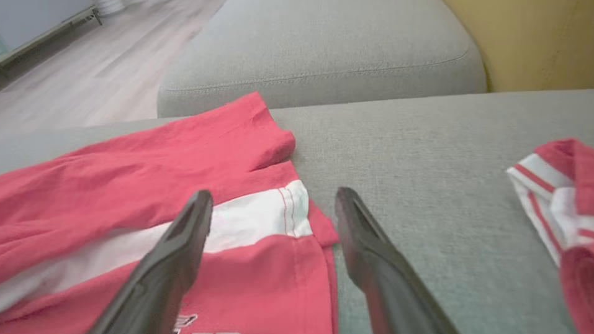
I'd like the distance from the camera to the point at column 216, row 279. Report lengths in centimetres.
roughly 16.0 cm
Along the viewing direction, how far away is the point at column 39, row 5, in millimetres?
roughly 1994 mm
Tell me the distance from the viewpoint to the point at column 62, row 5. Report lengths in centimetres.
roughly 219.0 cm
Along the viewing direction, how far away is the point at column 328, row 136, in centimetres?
roughly 27.8 cm
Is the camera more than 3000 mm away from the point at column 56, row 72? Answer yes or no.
no
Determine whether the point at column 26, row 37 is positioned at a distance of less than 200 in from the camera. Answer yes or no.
yes
